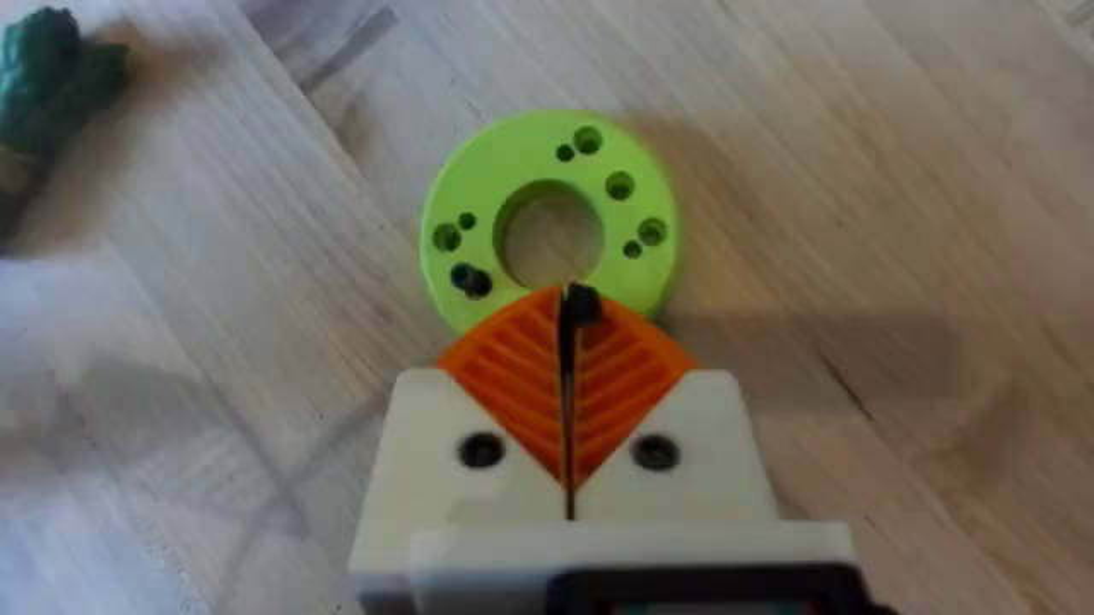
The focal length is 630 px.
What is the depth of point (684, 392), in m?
0.169
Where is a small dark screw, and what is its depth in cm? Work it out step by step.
Pixel: (469, 275)
Opposite edges: (453, 267), (487, 293)
Apparent size = √((487 - 453)² + (293 - 267)²) = 43 px
Physical size ≈ 1.5 cm
Distance = focal length · physical size / apparent size = 630 · 1.5 / 43 = 22.0 cm
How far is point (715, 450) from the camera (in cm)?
15.1
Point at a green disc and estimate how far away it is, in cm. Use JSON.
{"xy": [544, 147], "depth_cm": 22.6}
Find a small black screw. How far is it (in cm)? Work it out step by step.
Pixel: (655, 451)
Opposite edges: (631, 452), (679, 452)
Apparent size = 679 - 631 = 48 px
Physical size ≈ 1.2 cm
Distance = focal length · physical size / apparent size = 630 · 1.2 / 48 = 15.8 cm
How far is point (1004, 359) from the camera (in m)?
0.228
